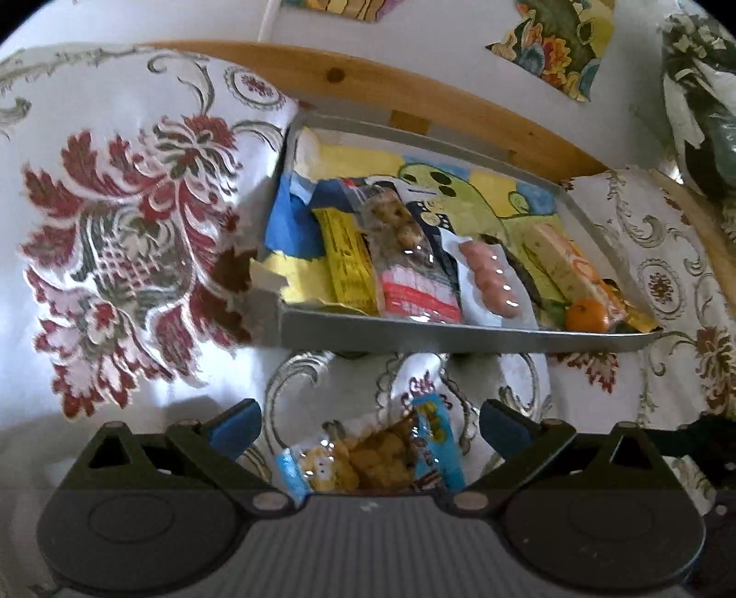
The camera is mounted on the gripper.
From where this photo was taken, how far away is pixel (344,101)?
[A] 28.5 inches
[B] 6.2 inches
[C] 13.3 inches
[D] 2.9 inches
[C]
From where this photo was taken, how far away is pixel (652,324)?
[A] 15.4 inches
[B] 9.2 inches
[B]
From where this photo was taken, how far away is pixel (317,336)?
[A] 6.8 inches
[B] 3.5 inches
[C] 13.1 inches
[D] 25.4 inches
[A]
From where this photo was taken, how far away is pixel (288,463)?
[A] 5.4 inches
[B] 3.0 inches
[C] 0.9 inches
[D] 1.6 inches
[A]
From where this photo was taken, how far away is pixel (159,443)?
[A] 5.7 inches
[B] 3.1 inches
[B]
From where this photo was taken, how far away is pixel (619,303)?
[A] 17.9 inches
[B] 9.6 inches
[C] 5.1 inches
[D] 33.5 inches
[B]
